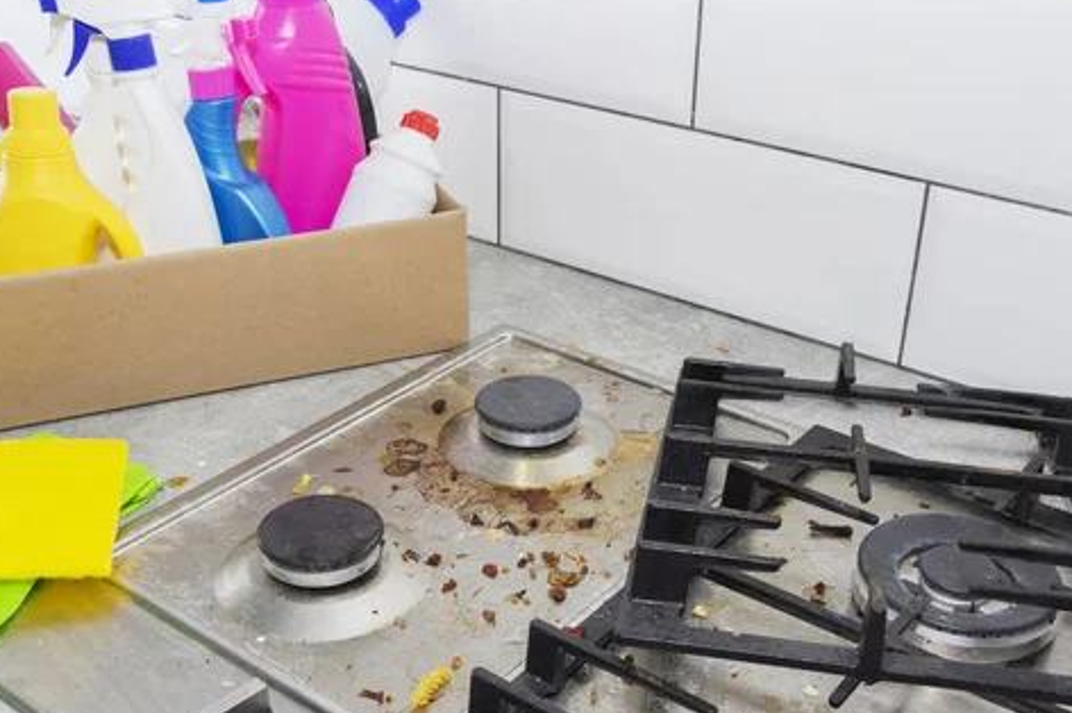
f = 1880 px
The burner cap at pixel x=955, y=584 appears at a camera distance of 1.1 metres.
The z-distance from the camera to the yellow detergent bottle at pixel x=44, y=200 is 1.3 metres.
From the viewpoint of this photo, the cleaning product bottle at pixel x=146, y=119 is 1.4 metres away.
